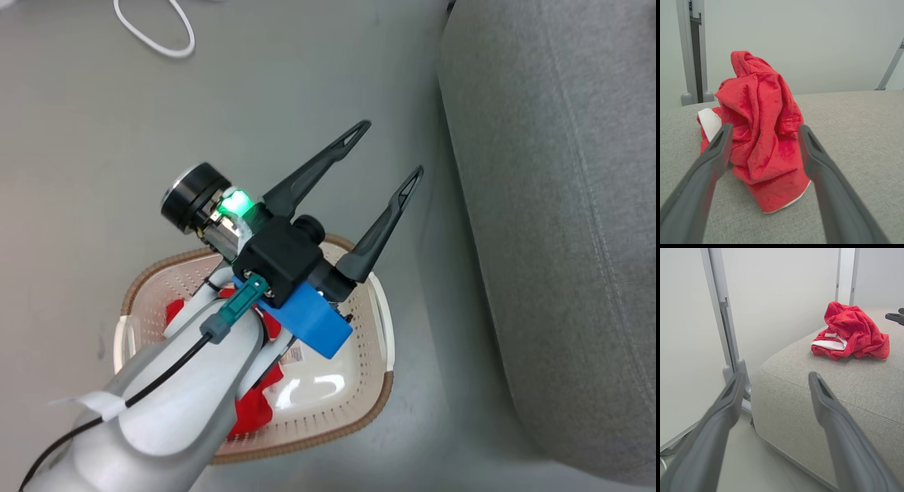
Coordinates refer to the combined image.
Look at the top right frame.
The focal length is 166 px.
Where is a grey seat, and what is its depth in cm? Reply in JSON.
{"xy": [890, 152], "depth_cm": 25.6}
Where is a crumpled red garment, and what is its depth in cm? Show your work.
Pixel: (758, 101)
Endpoints: (731, 162), (792, 97)
Size in pixels = sqrt((792 - 731)^2 + (162 - 97)^2) = 89 px
Real size: about 9.4 cm
Depth = focal length * real size / size in pixels = 166 * 9.4 / 89 = 17.5 cm
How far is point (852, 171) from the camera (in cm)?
21.7
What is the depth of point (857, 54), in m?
0.826
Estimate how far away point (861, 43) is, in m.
0.795
